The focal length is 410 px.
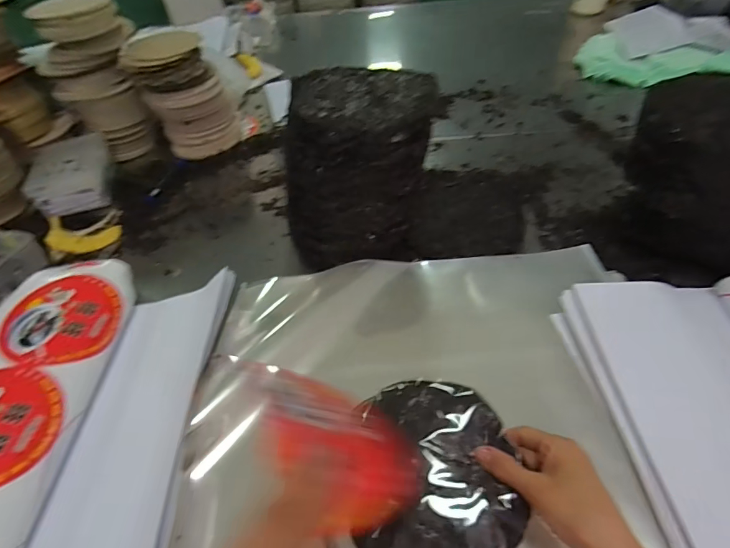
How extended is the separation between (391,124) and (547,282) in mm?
300

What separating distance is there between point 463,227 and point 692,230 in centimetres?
29.7

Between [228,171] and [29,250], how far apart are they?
366 millimetres

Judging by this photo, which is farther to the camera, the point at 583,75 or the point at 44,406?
the point at 583,75

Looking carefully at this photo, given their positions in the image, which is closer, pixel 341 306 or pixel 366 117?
pixel 366 117

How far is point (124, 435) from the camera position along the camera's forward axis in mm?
475

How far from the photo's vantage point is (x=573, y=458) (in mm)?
334

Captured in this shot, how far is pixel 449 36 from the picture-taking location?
63.60 inches

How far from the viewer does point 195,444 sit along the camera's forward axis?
426 millimetres

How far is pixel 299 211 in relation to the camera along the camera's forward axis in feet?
1.857

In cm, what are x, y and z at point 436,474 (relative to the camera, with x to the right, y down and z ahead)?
(6.3, 17.6, 35.9)

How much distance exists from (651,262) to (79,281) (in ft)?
2.647

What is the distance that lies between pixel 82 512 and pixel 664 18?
1592mm

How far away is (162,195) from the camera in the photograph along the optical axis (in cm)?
78.1

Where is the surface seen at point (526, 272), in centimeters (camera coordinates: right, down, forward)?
(23.0, -0.2, 58.0)

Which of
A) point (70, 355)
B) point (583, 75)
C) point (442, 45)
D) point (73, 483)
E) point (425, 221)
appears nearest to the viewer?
point (73, 483)

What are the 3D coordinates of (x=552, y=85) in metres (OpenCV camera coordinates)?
(0.652, -0.657, 1.418)

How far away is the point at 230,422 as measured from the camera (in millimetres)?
447

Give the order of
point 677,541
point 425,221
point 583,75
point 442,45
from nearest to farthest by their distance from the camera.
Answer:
point 677,541 → point 425,221 → point 583,75 → point 442,45

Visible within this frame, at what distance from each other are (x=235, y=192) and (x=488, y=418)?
63.3 centimetres

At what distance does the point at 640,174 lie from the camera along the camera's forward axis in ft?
1.802

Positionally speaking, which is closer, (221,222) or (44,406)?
(44,406)

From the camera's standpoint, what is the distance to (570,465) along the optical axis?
33.1cm
